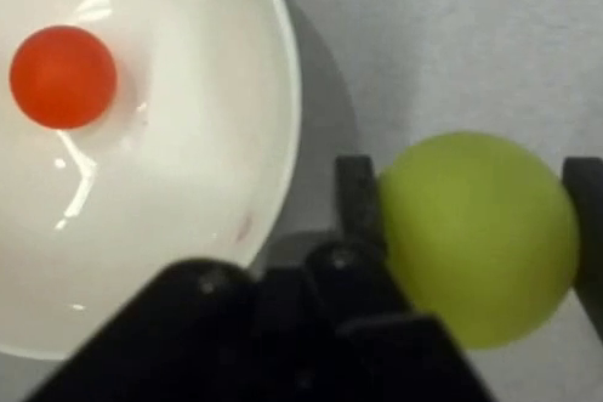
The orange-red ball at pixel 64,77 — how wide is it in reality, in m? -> 0.039 m
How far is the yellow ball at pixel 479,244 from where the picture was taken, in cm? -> 15.2 cm
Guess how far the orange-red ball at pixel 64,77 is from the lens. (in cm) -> 32.8 cm
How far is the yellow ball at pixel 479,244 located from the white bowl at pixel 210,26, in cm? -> 20.7 cm
